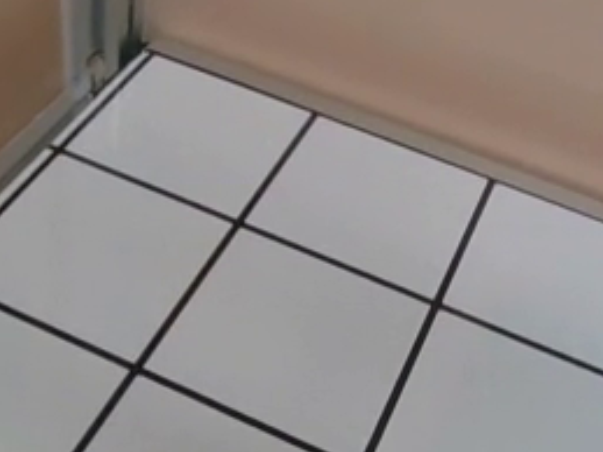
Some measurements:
Input: Okay, pixel x=5, y=376 versus pixel x=215, y=101: which one's closer to the camera?
Output: pixel x=5, y=376
Input: Okay, pixel x=313, y=394 versus pixel x=94, y=40: which one's closer to the camera?
Output: pixel x=313, y=394
Input: Okay, pixel x=110, y=222 versus pixel x=301, y=57: which one's closer to the camera?
Output: pixel x=110, y=222
Input: Estimate the distance between the camera and pixel x=410, y=276. (Unit: centimetres) Digits only.
Output: 43.6
Input: Distance between pixel x=110, y=222 and pixel x=410, y=276 please
(Unit: centimetres) Digits only.
Output: 14.2
Input: Calculate the distance from pixel x=313, y=394 to pixel x=5, y=376. (Unit: centimetres) Digits only.
Output: 12.5
